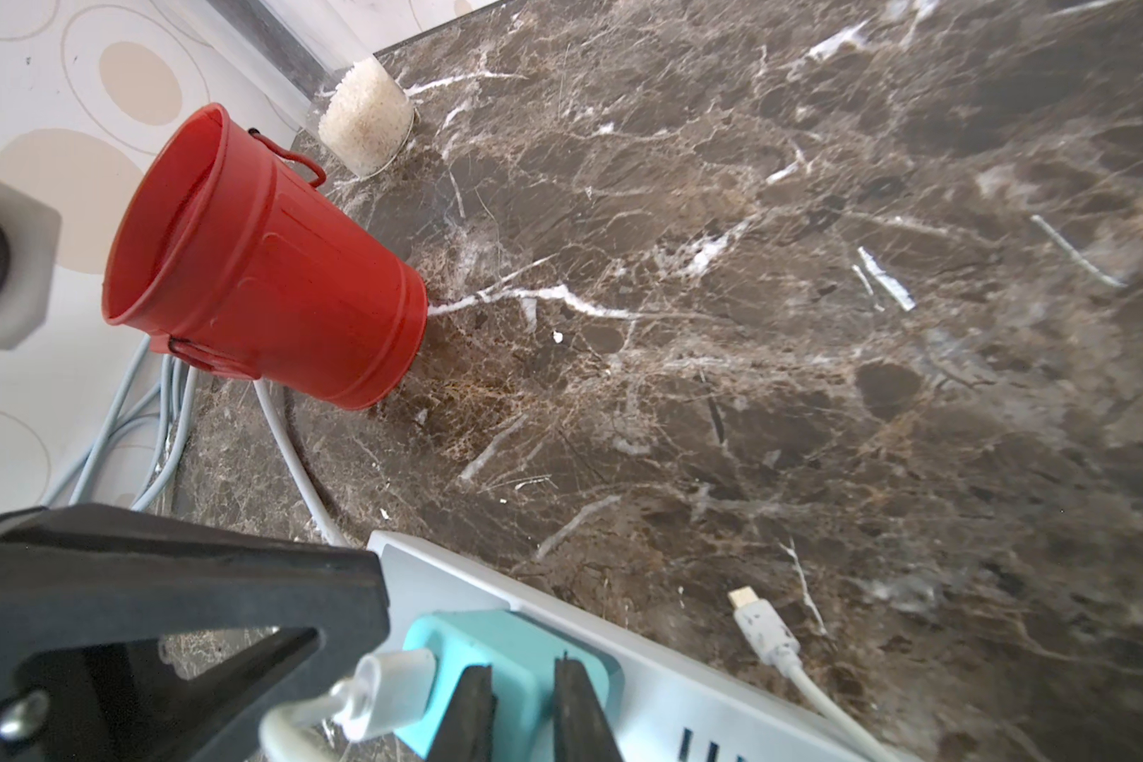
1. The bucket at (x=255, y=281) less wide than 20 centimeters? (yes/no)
Yes
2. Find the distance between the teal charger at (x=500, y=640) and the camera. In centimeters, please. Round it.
11 centimeters
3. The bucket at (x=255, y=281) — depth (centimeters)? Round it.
20 centimeters
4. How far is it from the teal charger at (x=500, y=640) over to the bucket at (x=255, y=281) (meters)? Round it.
0.17 meters
